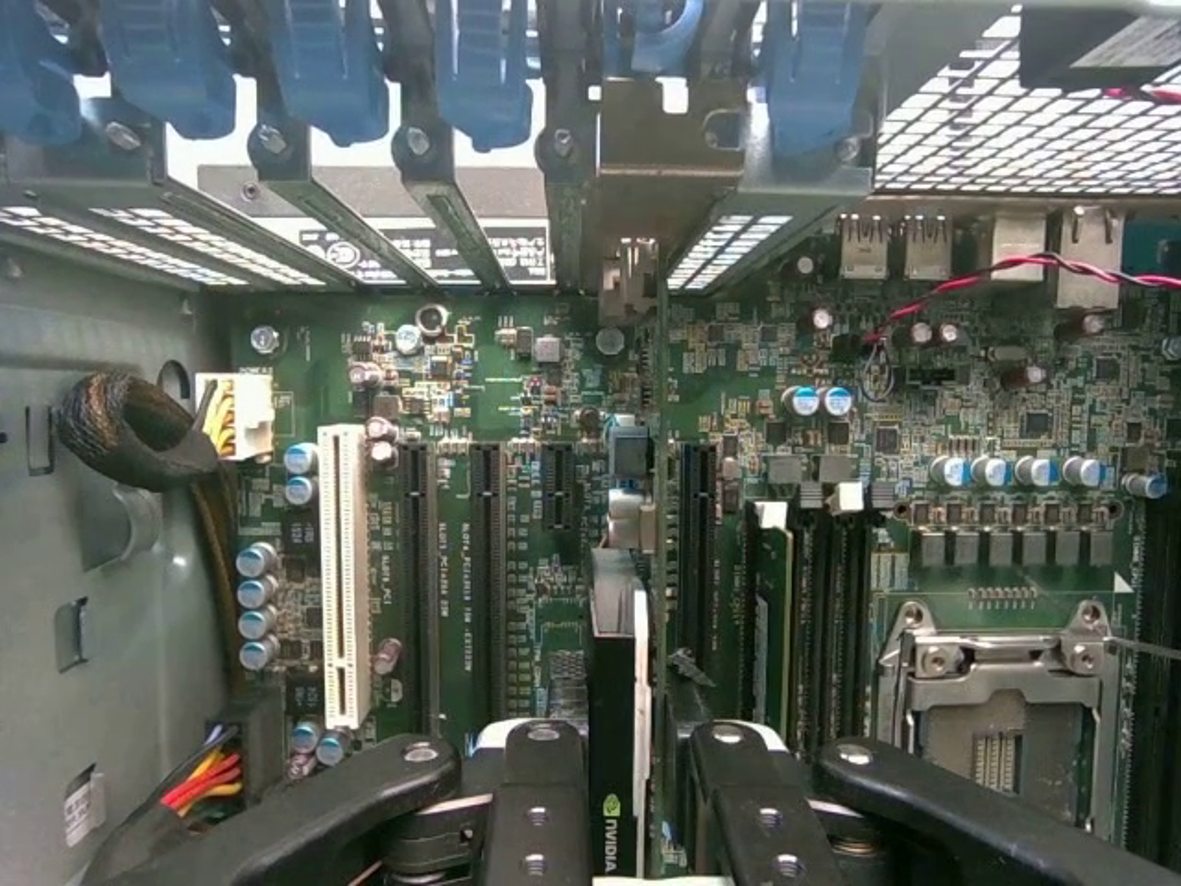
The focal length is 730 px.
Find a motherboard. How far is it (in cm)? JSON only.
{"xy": [879, 521], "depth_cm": 20.6}
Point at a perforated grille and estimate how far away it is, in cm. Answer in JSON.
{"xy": [973, 133], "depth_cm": 13.6}
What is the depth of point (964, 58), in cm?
10.5
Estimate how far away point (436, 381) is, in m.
0.212
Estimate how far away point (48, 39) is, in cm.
9.1
